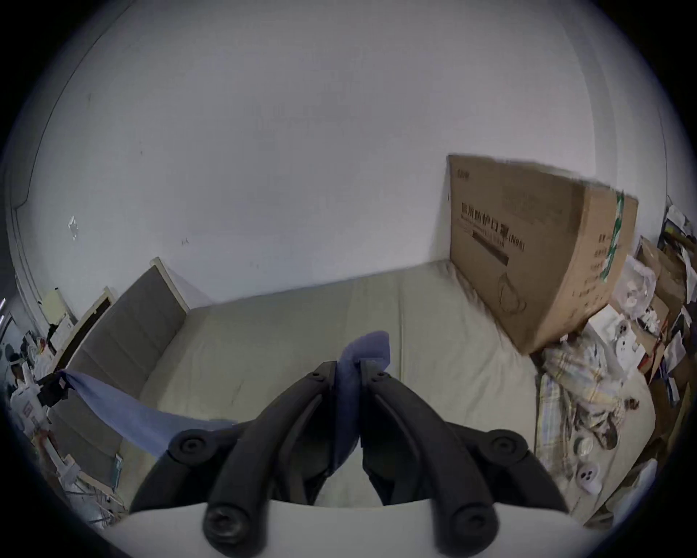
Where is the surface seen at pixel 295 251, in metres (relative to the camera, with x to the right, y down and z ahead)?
(-0.230, -0.120, 0.877)

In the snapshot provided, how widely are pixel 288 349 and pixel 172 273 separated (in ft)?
2.825

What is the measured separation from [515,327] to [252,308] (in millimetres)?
1042

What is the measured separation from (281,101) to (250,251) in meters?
0.640

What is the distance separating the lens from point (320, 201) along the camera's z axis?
0.769m

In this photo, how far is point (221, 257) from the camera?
863 mm

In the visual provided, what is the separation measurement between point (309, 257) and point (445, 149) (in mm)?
739

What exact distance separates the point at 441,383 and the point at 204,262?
1103 mm

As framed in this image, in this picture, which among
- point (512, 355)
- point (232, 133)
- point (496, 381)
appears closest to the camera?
point (496, 381)

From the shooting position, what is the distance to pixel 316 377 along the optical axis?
0.299 feet

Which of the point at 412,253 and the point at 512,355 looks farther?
the point at 412,253

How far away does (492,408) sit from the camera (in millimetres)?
352

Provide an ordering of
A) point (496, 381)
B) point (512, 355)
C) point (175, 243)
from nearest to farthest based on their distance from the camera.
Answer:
point (496, 381) < point (512, 355) < point (175, 243)

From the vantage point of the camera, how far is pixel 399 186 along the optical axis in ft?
2.461

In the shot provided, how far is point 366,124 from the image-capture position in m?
0.613

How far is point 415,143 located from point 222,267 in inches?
40.03

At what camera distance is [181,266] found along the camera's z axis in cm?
87.0

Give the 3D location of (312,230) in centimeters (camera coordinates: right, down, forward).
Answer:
(-14.7, -20.4, 83.2)

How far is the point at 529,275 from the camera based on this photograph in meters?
0.404

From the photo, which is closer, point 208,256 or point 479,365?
point 479,365

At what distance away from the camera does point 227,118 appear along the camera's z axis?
543 mm

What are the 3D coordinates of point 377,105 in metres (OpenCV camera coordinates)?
(0.106, -0.631, 0.571)

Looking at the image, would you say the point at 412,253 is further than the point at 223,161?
Yes
